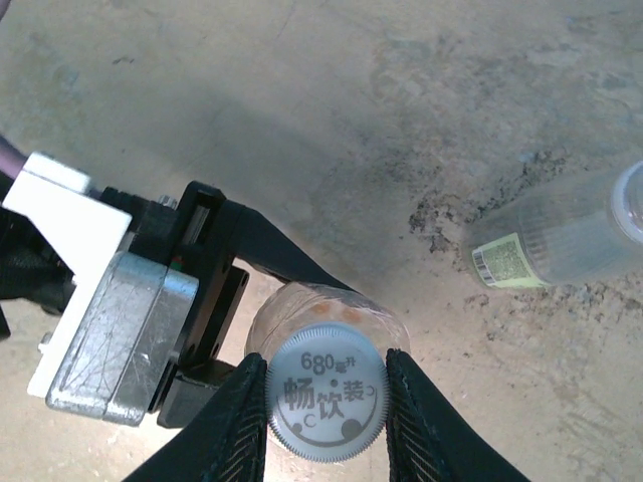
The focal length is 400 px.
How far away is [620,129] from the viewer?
0.365 m

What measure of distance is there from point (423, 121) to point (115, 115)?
298 mm

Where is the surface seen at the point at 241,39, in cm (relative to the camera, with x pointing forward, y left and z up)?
(39.1, 8.0, 19.9)

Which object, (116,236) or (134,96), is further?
(134,96)

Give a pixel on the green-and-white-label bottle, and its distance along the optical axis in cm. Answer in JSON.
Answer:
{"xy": [563, 242], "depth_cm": 20.1}

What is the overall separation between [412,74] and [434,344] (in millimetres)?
254

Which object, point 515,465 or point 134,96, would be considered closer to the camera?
point 515,465

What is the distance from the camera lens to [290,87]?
381 millimetres

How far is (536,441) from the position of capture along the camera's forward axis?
323 mm

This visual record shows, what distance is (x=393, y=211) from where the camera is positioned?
358mm

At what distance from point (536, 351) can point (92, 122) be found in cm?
46.1

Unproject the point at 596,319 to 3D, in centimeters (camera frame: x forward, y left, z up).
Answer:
(33.8, -23.8, -7.0)

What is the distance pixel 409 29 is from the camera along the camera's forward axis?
388 millimetres

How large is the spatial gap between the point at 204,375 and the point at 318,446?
0.095 meters

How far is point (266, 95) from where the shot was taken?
14.97 inches

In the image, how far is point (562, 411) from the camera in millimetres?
327

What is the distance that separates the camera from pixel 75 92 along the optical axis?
387 mm

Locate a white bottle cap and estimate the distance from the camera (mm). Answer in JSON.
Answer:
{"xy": [328, 405], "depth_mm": 90}

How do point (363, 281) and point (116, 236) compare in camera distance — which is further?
point (363, 281)
